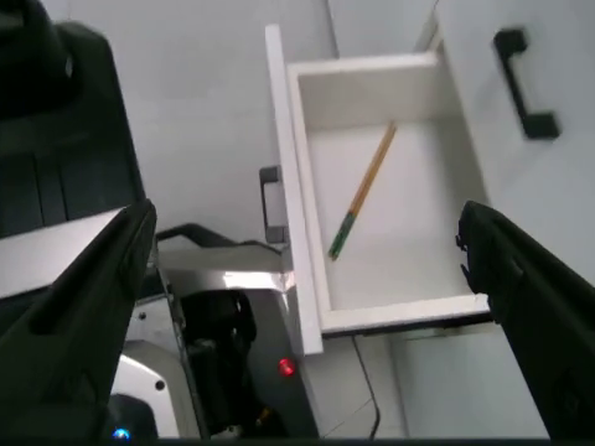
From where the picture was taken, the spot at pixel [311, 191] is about 42.8 cm away.
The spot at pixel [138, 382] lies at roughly 28.3 cm from the camera.
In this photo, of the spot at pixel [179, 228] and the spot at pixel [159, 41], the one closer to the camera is the spot at pixel [179, 228].
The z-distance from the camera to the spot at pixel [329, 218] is 55.8 cm.
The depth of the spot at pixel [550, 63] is 28.5 cm.
